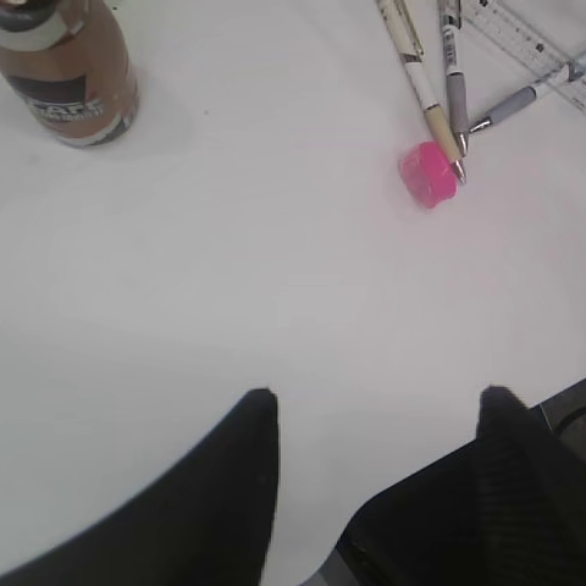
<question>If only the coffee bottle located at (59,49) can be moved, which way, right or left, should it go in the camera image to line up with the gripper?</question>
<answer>right</answer>
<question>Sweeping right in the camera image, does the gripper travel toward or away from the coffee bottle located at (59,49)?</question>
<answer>away from</answer>
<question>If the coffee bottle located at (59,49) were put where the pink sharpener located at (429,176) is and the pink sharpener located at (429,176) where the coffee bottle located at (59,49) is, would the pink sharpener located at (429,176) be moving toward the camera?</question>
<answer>yes</answer>
